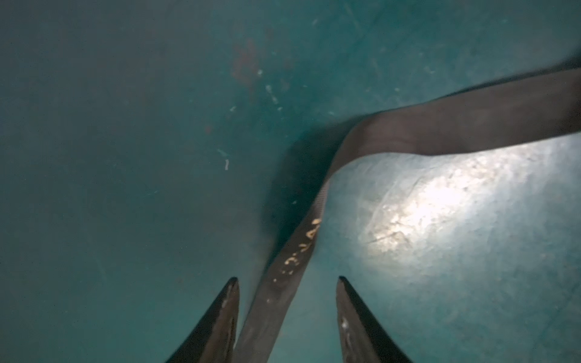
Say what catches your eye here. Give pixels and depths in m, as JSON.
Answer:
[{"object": "ribbon", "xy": [440, 129], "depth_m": 0.094}]

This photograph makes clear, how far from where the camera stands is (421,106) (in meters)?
0.09

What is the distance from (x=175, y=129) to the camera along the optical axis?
0.348ft

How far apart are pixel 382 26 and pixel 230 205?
108 millimetres

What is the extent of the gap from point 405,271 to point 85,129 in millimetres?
190

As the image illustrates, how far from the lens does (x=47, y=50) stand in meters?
0.10

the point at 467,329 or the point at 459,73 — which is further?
the point at 467,329

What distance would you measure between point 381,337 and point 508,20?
12.3 cm

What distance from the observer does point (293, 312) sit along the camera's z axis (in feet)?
0.41

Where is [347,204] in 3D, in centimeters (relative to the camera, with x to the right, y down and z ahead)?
(3.1, 1.3, 10.6)

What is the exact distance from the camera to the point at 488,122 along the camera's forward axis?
0.09 meters

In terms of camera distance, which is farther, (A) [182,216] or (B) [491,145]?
(A) [182,216]

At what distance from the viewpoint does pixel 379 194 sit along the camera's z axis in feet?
0.34

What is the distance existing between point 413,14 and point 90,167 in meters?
0.18

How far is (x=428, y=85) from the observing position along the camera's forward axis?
0.09 m

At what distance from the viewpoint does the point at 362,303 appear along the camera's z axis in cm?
7.5

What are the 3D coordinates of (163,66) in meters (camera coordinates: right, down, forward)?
(-0.060, -0.050, 0.099)
